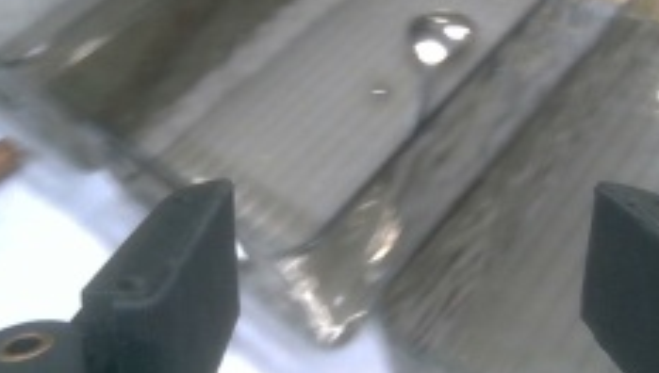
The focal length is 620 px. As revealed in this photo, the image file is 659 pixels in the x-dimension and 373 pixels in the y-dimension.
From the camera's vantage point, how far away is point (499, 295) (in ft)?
0.82

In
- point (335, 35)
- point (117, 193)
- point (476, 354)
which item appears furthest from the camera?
point (335, 35)

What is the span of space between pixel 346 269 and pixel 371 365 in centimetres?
5.0

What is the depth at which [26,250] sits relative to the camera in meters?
0.31

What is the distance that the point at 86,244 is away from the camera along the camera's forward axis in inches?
11.96

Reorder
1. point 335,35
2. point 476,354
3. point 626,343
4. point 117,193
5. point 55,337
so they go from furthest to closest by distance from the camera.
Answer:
point 335,35 > point 117,193 > point 476,354 > point 626,343 > point 55,337

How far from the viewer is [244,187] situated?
1.010ft

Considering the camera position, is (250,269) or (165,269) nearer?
(165,269)

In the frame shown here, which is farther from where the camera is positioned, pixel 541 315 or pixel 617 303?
pixel 541 315

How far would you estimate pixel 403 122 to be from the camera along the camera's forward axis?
1.039ft

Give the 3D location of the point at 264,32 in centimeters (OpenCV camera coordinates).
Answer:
(-3.7, -9.0, 35.8)

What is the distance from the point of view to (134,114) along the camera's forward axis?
1.041ft

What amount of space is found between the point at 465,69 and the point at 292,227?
132 millimetres

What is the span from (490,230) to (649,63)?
15.6cm

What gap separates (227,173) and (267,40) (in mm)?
93

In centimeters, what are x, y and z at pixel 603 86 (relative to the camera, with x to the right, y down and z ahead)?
(12.0, -4.4, 26.2)

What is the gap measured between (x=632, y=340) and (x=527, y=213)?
7.08 inches

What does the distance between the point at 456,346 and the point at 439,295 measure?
3.7 cm

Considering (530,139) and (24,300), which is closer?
(530,139)

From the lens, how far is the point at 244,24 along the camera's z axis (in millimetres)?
342

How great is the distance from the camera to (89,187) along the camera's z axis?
32.6 centimetres

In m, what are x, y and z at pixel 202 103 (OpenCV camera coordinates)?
(-0.070, -0.046, 0.344)

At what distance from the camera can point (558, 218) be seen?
26.7 cm
